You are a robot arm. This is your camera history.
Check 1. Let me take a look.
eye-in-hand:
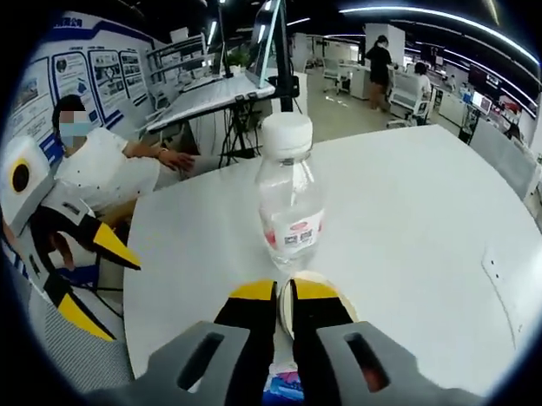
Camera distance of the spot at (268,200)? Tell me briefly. Looks like 13.3 centimeters.
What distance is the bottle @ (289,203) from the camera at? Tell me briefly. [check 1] Estimated at 12.6 centimeters.
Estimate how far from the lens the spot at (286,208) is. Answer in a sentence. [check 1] The depth is 12.7 centimeters.
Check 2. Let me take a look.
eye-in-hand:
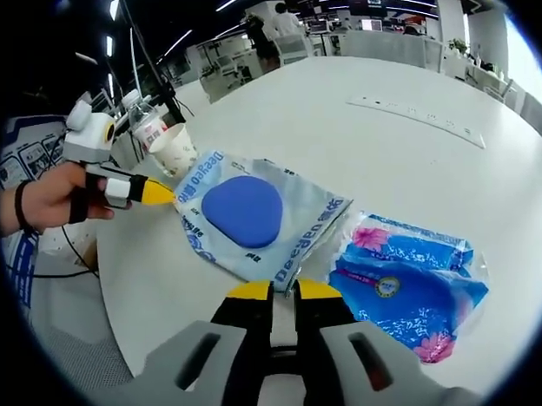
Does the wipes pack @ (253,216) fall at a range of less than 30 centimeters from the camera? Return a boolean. True
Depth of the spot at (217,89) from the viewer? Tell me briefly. Around 371.0 centimeters.
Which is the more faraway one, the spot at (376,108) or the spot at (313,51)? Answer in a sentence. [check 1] It's the spot at (313,51).
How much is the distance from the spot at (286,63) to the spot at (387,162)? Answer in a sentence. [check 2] That's roughly 294.1 centimeters.
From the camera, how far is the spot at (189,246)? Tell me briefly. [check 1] Maybe 24.8 centimeters.
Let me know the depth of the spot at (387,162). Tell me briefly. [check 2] Somewhere near 18.2 centimeters.
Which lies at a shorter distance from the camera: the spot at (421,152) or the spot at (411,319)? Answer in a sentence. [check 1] The nearer one is the spot at (411,319).
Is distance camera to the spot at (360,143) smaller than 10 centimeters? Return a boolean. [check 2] False
